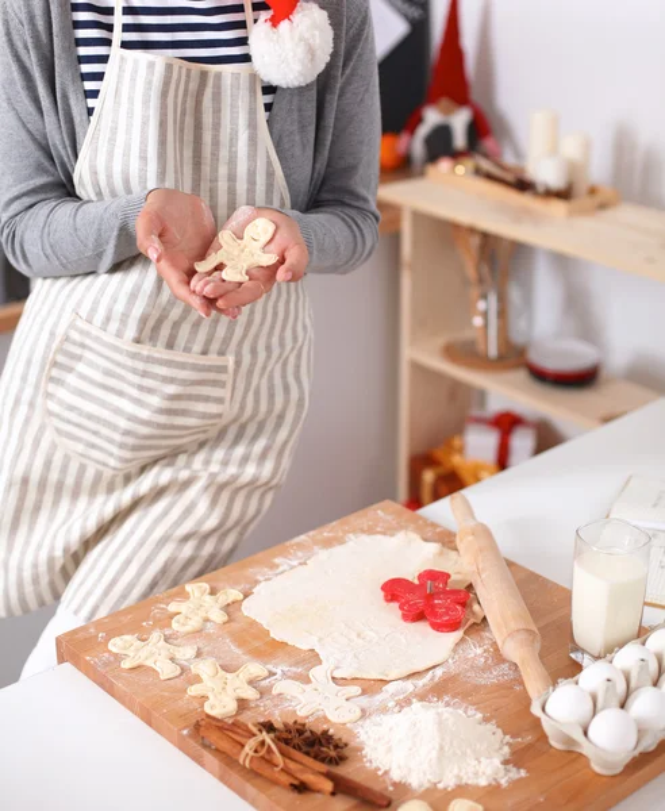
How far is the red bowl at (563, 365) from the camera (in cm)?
221.8
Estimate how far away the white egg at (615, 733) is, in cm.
87.5
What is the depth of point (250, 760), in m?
0.90
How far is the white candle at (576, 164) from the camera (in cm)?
205.9
